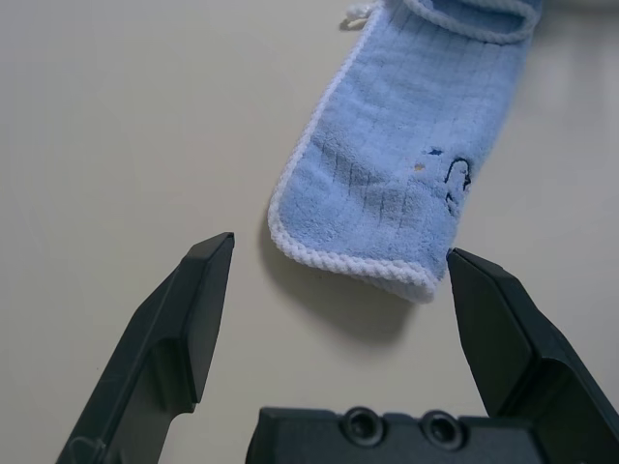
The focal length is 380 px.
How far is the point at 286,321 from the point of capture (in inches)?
8.26

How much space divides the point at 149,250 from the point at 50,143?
124 millimetres

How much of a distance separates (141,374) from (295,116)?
22.8 cm

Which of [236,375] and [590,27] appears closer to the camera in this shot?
[236,375]

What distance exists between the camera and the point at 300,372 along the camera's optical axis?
0.644 feet

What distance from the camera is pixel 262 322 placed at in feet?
0.688

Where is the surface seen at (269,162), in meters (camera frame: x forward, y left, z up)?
(0.252, 0.027, 0.047)

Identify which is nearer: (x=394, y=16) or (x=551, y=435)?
(x=551, y=435)

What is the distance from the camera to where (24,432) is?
18.2 cm

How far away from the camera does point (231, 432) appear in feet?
0.605

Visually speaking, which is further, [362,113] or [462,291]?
[362,113]

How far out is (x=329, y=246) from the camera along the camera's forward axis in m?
0.207

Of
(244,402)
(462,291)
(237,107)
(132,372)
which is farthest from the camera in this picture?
(237,107)

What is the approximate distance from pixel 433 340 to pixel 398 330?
18 mm

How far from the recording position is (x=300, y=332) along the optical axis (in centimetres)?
20.7

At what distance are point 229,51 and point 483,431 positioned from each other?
320mm

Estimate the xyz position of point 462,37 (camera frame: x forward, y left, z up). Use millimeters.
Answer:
(295, -118, 153)

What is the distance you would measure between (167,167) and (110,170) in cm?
3.9

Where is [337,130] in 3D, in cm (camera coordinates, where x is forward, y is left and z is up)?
(25.2, -1.8, 6.9)

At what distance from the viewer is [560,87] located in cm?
27.6

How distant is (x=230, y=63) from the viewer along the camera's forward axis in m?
0.302

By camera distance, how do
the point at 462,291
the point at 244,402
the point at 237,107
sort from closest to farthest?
the point at 462,291
the point at 244,402
the point at 237,107

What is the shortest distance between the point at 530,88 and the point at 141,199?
0.284 m
